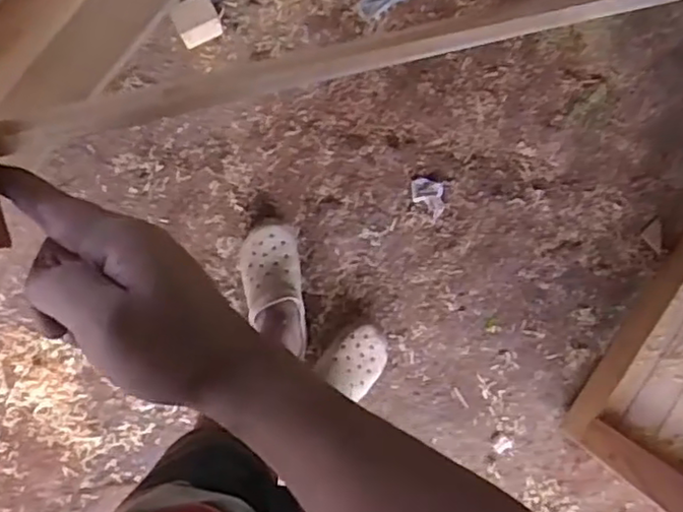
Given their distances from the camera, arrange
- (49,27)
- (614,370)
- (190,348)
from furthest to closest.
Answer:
(614,370) > (49,27) > (190,348)

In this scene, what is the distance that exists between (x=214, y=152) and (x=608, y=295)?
0.793 meters

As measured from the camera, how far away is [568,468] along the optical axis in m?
1.328

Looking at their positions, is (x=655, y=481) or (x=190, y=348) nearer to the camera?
(x=190, y=348)

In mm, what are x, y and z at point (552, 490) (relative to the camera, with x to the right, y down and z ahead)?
(423, 470, 1326)

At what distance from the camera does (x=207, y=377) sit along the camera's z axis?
0.321m

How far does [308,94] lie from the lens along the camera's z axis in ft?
4.112

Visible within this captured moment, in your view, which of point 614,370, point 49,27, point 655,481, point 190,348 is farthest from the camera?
point 614,370

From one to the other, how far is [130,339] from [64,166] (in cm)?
101.0

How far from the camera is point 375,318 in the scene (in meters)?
1.265

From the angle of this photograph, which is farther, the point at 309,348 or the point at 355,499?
the point at 309,348

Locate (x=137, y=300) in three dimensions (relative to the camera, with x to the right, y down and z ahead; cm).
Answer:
(-9.2, 2.0, 30.3)

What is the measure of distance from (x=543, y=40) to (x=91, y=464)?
1.156m

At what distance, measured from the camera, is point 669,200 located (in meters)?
1.277

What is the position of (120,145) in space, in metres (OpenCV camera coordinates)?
(-0.403, -0.202, 1.221)

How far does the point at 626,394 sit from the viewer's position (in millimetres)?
1193

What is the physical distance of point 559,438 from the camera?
4.258ft

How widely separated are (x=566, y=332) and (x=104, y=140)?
0.941 m

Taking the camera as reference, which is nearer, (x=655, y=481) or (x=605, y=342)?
(x=655, y=481)

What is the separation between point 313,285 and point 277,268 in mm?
96

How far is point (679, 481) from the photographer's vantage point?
0.943 meters

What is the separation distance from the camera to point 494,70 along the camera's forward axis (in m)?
1.250

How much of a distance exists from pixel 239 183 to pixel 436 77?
422mm
